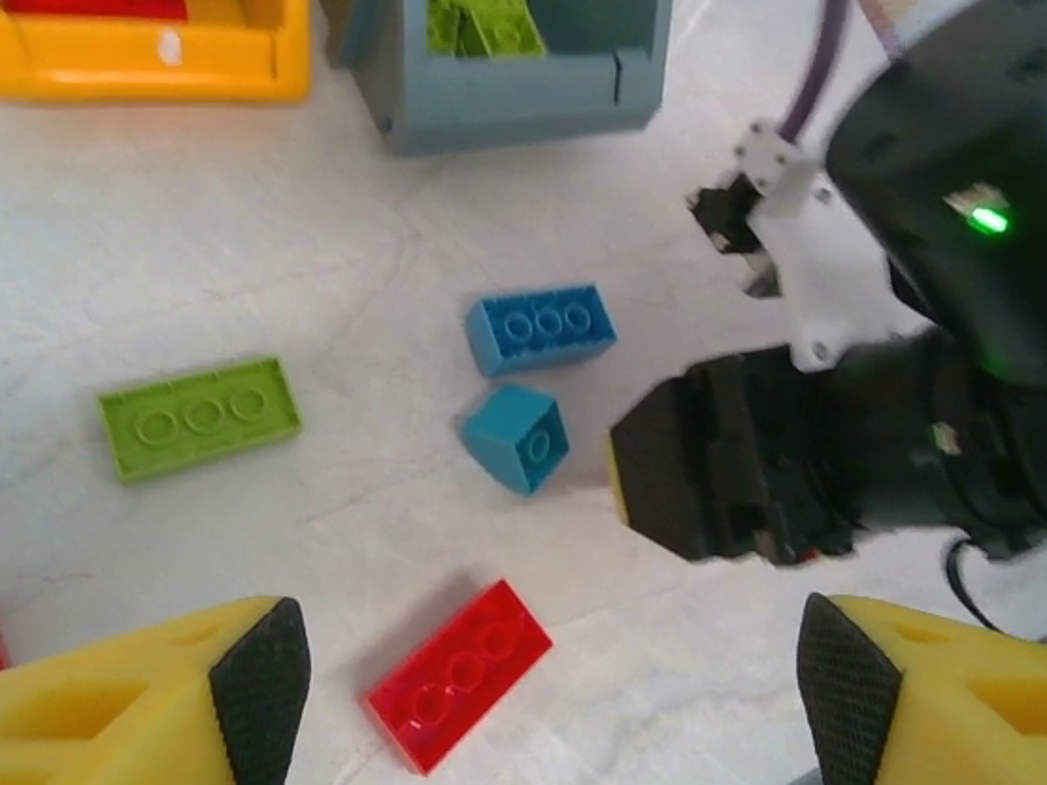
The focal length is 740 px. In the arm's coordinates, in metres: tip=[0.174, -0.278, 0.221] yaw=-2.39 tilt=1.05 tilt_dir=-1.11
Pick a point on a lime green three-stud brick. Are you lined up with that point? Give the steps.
Lime green three-stud brick: at (200, 417)
Going straight down, the gripper lands at: (283, 729)
Offset right in the picture ≈ -0.048 m
Offset up in the picture ≈ 0.101 m
Picture right, in the arm's axes = (cos(yaw), sin(yaw)) = (cos(-2.39), sin(-2.39)) = (-0.731, -0.683)
Picture up, in the arm's axes = (-sin(yaw), cos(yaw)) = (0.683, -0.731)
Move = offset right × picture right + offset up × picture up = -0.048 × (-0.731, -0.683) + 0.101 × (0.683, -0.731) = (0.104, -0.041) m
New position = tip + move = (0.174, -0.278) + (0.104, -0.041) = (0.278, -0.319) m
Distance to move = √(0.104² + (-0.041)²) = 0.112 m
Lined up (within 0.02 m)? 0.112 ≥ 0.02, so no
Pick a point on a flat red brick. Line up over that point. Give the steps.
Flat red brick: at (459, 672)
Going straight down, the gripper lands at: (283, 729)
Offset right in the picture ≈ 0.054 m
Offset up in the picture ≈ 0.018 m
Picture right, in the arm's axes = (cos(yaw), sin(yaw)) = (cos(-2.39), sin(-2.39)) = (-0.731, -0.683)
Picture up, in the arm's axes = (-sin(yaw), cos(yaw)) = (0.683, -0.731)
Move = offset right × picture right + offset up × picture up = 0.054 × (-0.731, -0.683) + 0.018 × (0.683, -0.731) = (-0.027, -0.050) m
New position = tip + move = (0.174, -0.278) + (-0.027, -0.050) = (0.147, -0.328) m
Distance to move = √((-0.027)² + (-0.050)²) = 0.057 m
Lined up before the move (within 0.02 m)? 0.057 ≥ 0.02, so no
